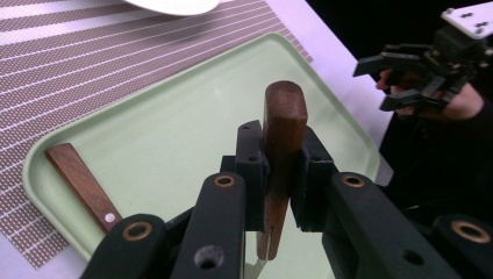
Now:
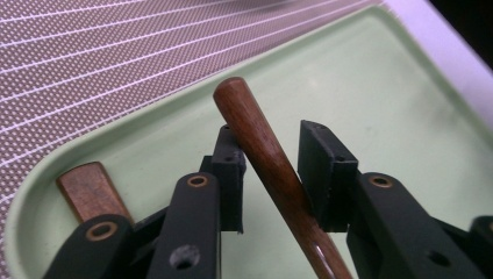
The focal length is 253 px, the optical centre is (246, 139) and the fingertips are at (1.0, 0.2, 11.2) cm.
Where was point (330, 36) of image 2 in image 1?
[235, 57]
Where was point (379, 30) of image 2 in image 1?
[277, 51]
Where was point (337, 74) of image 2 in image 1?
[238, 85]
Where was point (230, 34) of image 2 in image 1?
[156, 60]
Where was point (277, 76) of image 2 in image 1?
[190, 88]
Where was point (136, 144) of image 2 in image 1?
[92, 134]
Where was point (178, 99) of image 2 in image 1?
[118, 106]
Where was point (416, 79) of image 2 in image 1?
[306, 87]
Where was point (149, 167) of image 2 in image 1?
[101, 147]
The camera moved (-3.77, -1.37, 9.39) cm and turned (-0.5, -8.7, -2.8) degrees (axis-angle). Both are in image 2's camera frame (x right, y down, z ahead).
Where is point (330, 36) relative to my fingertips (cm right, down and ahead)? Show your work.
Match in image 1: (235, 57)
Lens distortion: small
Corrected for the turn = (235, 57) rotated by (0.5, 8.7, 2.8) degrees = (278, 55)
Shift in x = 278 − 330 = -52 px
Pixels from centre = 278 − 246 = 32 px
Depth = (focal length × move right − pixels from centre × move ahead) / shift = (253 × (-3.77) − 32 × 9.39) / (-52) = (-953.81 − 300.48) / (-52) = -1254.29 / (-52) = 24.1 cm
Right of the camera = (x − centre x) × depth / focal length = (330 − 246) × 24.1 / 253 = 8.0 cm
Down from the camera = (y − centre y) × depth / focal length = (36 − 139) × 24.1 / 253 = -9.8 cm
Offset = (right, down, depth) − fingertips = (8.0, -9.8, 24.1) − (1.0, 0.2, 11.2) = (7.0, -10.0, 12.9) cm
Between the fingers? no
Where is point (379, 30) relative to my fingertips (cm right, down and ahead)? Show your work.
Match in image 1: (277, 51)
Lens distortion: small
Corrected for the turn = (277, 51) rotated by (0.5, 8.7, 2.8) degrees = (322, 48)
Shift in x = 322 − 379 = -57 px
Pixels from centre = 322 − 246 = 76 px
Depth = (focal length × move right − pixels from centre × move ahead) / shift = (253 × (-3.77) − 76 × 9.39) / (-57) = (-953.81 − 713.64) / (-57) = -1667.45 / (-57) = 29.3 cm
Right of the camera ≈ 15.6 cm
Down from the camera ≈ -12.7 cm
Offset = (right, down, depth) − fingertips = (15.6, -12.7, 29.3) − (1.0, 0.2, 11.2) = (14.6, -12.9, 18.1) cm
Between the fingers? no
